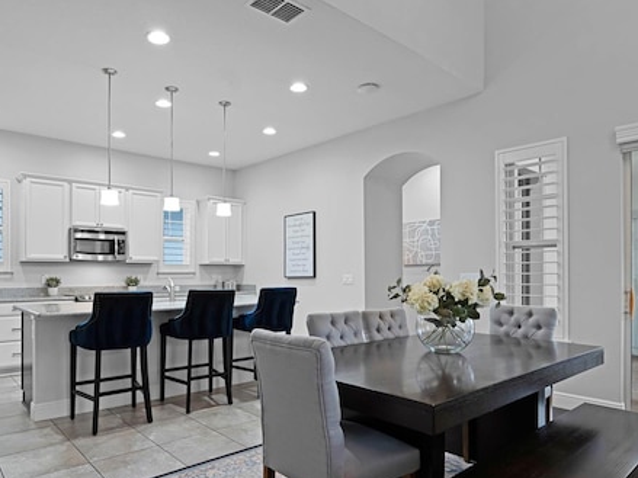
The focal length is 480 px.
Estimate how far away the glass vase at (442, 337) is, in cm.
260.9
